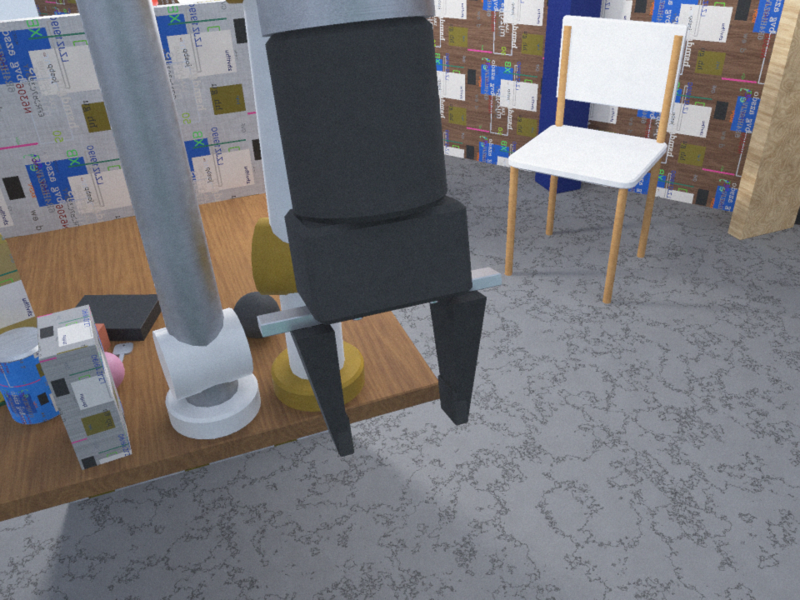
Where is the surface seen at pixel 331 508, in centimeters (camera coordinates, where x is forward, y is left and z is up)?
(170.1, 16.9, -51.2)

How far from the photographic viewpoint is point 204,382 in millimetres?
839

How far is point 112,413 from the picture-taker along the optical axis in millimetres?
816

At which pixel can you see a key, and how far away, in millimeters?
(122,350), 1035 millimeters

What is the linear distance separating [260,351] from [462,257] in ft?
2.555

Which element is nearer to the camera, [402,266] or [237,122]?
[402,266]

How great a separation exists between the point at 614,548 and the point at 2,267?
4.437 feet

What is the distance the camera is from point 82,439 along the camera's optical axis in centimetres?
81.5

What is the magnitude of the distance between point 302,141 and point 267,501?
1595 millimetres

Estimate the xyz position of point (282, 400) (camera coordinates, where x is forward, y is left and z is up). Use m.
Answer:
(0.919, 0.156, -0.133)

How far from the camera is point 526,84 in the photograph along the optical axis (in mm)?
3249

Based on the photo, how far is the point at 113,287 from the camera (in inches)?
47.21

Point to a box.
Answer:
(82, 386)

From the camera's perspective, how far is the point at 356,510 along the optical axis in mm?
1694

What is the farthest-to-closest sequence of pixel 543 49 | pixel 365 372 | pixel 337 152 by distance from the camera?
1. pixel 543 49
2. pixel 365 372
3. pixel 337 152

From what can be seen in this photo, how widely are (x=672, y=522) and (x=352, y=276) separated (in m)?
1.599

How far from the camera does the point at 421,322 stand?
236.5 cm

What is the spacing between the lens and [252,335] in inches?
40.39

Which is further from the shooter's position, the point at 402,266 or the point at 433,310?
the point at 433,310
